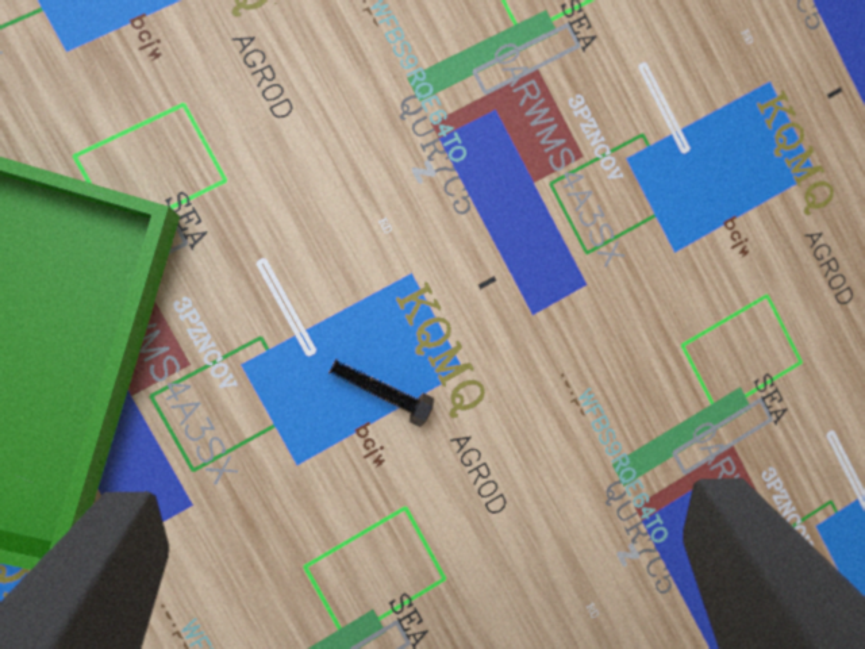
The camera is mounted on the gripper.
How far is the bolt from my fingertips (cm)? Format: JSON
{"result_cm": 20.5}
Where along the depth axis is the spot at (308, 162), counting from the camera (cm)? Format: JSON
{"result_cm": 31.1}
How far forward of the tool tip is the spot at (579, 239), along the tool axis (cm)? Format: JSON
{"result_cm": 22.9}
What is the vertical displacement of the spot at (439, 633) from the gripper axis in the tool frame (cm)? Format: JSON Use signs: + is down.
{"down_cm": 20.2}
how much further does the gripper need to advance to be level with the spot at (439, 633)
(Unit: cm) Format: JSON
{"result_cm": 13.2}
The spot at (579, 239), relative to the gripper: left side or right side? Format: JSON
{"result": "right"}
